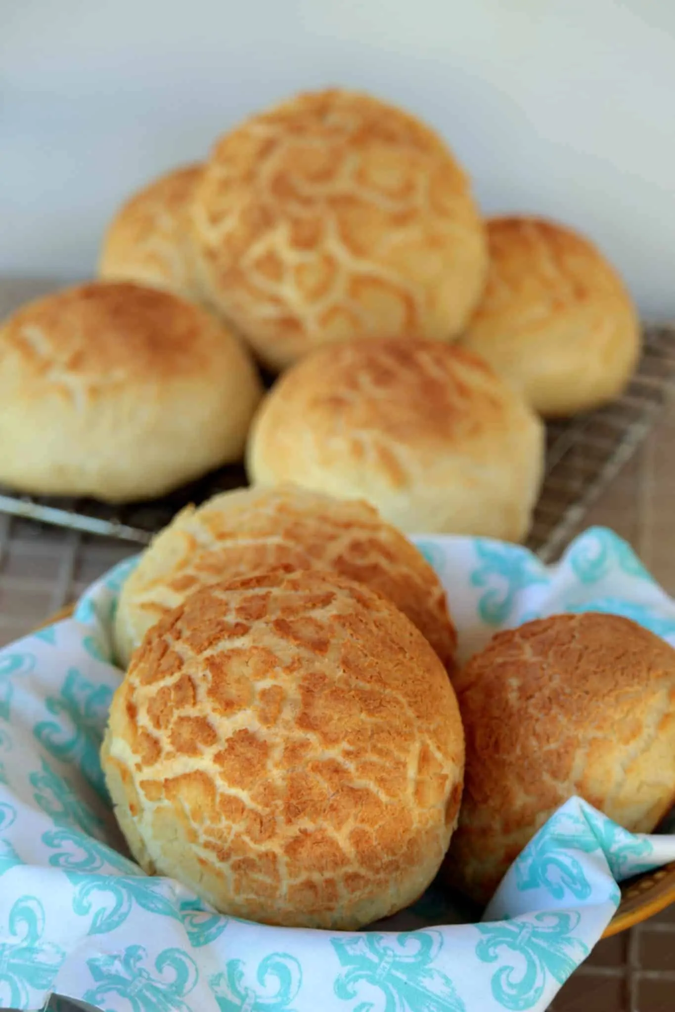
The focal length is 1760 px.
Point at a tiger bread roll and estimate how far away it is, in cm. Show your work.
Pixel: (287, 750)
Edge pixels: (153, 628), (429, 880)
Apparent size = √((429 − 153)² + (880 − 628)²) = 374 px
Actual size ≈ 10.5 cm
Distance = focal length × actual size ÷ apparent size = 1760 × 10.5 ÷ 374 = 49.4 cm
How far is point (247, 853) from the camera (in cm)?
48.5
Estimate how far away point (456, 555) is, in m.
0.640
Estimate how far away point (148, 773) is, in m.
0.501
